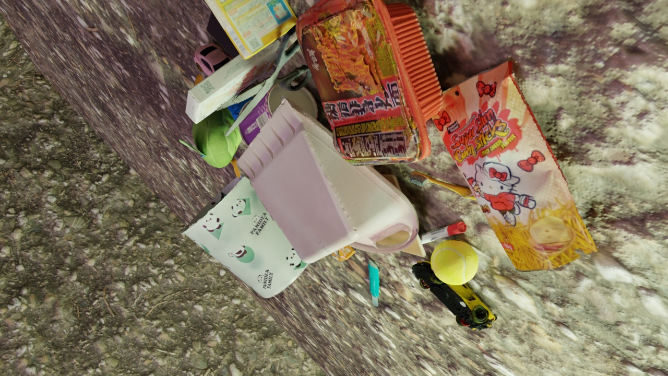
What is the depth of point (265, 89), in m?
0.62
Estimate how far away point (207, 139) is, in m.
0.90
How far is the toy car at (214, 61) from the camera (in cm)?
83.6
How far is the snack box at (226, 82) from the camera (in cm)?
70.5
